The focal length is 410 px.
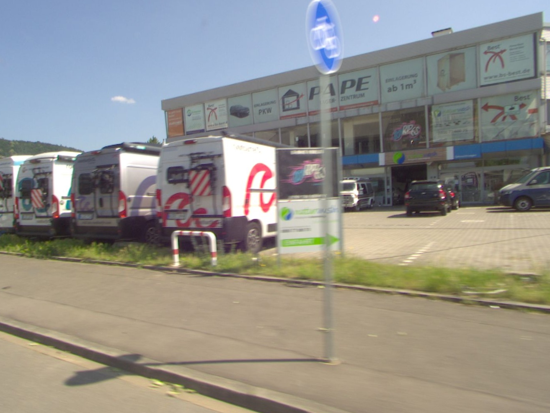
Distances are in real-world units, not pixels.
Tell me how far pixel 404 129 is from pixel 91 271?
26.1 meters

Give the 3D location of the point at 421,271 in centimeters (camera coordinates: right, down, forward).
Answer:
(211, 92, 619)

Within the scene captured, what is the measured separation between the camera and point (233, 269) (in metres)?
7.15

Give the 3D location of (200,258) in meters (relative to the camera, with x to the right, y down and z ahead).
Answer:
(-1.37, 0.91, 7.43)

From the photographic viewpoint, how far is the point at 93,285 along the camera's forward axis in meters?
6.60

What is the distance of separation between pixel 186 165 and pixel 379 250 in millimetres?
4582

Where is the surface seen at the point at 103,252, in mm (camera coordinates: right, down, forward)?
(-3800, 975, 8805)

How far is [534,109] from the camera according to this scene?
26.1 metres

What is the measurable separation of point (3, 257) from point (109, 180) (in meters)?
3.41

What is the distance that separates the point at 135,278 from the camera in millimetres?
6968

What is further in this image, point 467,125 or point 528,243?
point 467,125

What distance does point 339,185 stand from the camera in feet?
23.8

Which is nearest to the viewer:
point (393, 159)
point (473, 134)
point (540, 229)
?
point (540, 229)

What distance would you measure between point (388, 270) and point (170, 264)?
4002 mm

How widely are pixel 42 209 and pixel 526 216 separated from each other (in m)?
17.3

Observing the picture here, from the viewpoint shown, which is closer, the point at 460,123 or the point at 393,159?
the point at 460,123

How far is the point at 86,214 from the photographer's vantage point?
33.0ft

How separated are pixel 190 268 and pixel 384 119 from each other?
25660 millimetres

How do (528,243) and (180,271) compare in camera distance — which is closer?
(180,271)

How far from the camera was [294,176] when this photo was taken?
7027 mm

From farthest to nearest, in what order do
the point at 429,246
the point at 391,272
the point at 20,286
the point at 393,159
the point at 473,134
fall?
the point at 393,159 → the point at 473,134 → the point at 429,246 → the point at 20,286 → the point at 391,272

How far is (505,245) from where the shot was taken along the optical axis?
974 cm

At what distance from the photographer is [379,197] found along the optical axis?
3236cm
